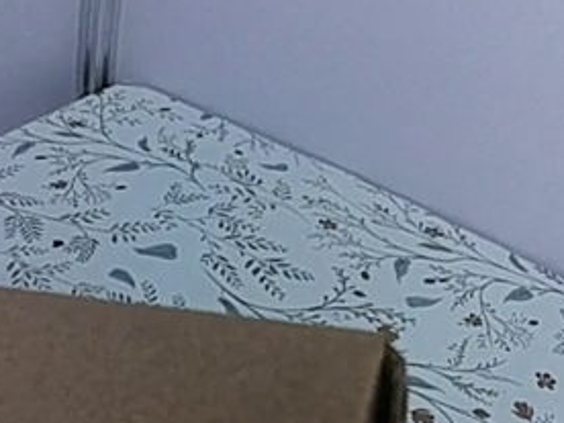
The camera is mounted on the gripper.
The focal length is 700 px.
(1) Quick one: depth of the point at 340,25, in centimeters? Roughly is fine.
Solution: The camera is 60 cm from the point at 340,25.
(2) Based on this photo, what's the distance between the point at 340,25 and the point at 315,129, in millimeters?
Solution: They're about 104 mm apart.
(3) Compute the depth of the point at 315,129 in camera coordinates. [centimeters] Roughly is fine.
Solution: Estimated at 65 cm.
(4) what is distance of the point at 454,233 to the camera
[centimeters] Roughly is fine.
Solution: It's roughly 59 cm from the lens.
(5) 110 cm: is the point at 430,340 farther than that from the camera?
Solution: no
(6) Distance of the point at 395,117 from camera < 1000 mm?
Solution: yes
